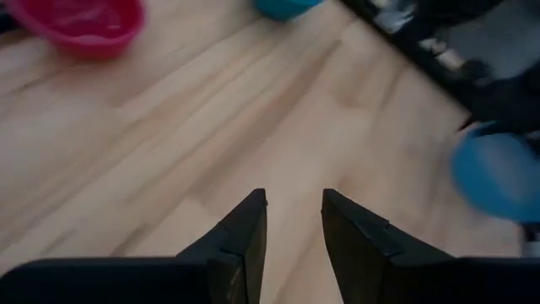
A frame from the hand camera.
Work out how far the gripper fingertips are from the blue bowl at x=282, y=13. About 42.5 centimeters.
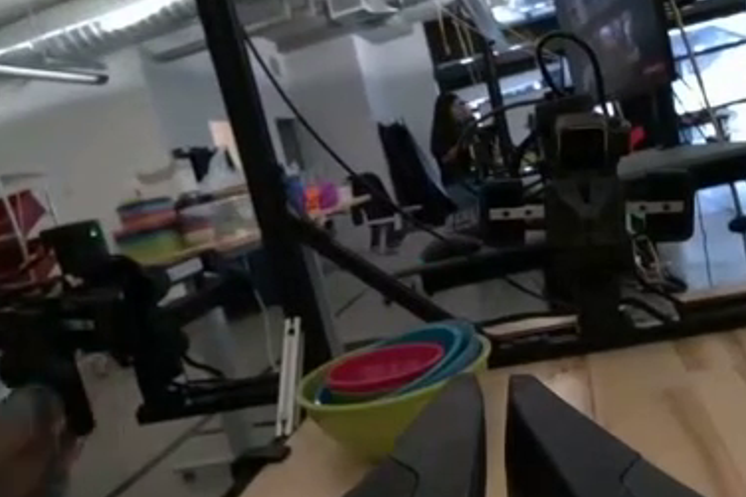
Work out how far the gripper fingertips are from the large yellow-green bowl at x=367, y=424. About 44.9 centimeters.
